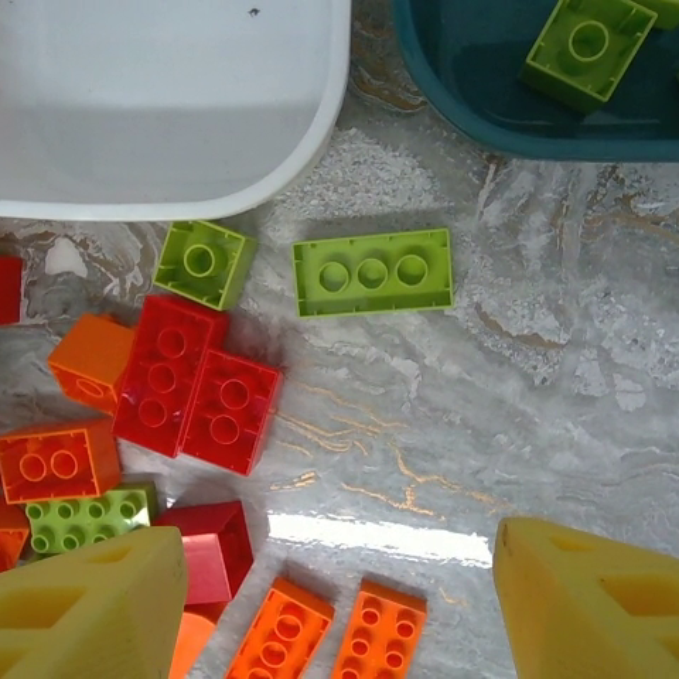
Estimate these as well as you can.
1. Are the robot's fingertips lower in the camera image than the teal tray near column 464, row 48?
Yes
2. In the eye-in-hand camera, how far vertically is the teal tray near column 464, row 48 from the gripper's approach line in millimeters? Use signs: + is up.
+84
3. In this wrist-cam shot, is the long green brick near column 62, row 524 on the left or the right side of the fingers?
left
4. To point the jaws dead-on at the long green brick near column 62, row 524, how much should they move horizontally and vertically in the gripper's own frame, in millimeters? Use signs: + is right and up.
-130, -120
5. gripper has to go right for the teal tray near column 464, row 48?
Yes
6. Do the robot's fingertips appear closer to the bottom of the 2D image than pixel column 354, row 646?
No
